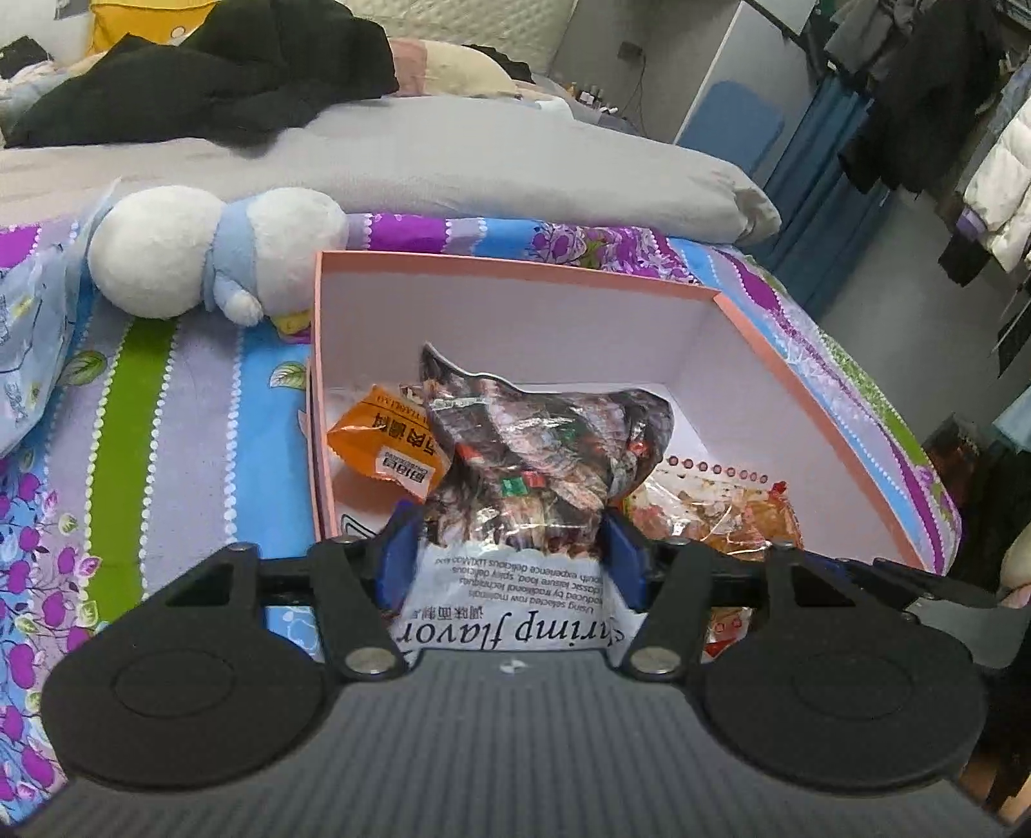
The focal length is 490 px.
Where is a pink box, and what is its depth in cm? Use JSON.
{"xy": [516, 268], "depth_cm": 30.6}
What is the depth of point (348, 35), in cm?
55.3
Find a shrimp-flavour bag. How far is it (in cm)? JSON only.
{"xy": [535, 477], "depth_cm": 14.3}
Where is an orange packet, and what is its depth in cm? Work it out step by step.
Position in the image: (387, 445)
Edges: (371, 477), (413, 404)
Size in the image = sqrt((413 - 371)^2 + (477 - 404)^2) = 84 px
Physical size: about 5.0 cm
Depth = focal length * physical size / size in the image = 490 * 5.0 / 84 = 29.2 cm
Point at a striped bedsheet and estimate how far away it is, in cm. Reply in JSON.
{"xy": [162, 419], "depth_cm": 26.8}
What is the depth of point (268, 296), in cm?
31.1
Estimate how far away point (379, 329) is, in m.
0.303
